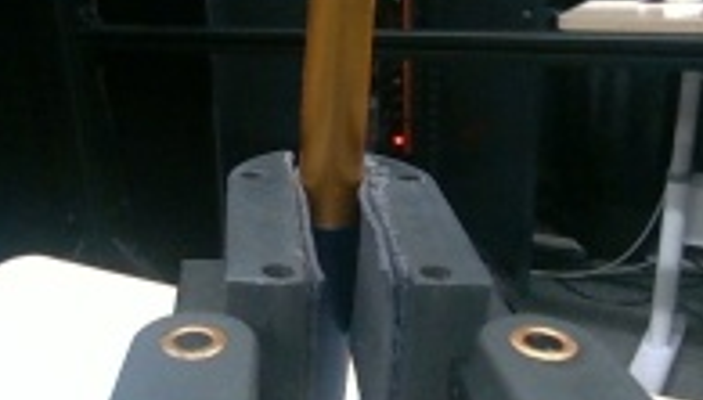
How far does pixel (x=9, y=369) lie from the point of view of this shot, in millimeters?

about 458 mm

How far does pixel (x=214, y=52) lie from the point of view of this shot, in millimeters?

about 1256 mm

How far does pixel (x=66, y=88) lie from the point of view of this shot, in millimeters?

about 1392 mm

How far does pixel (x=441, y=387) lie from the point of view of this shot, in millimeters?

about 82 mm

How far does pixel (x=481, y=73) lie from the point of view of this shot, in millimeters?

about 1643 mm

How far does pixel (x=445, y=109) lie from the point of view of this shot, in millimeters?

about 1753 mm

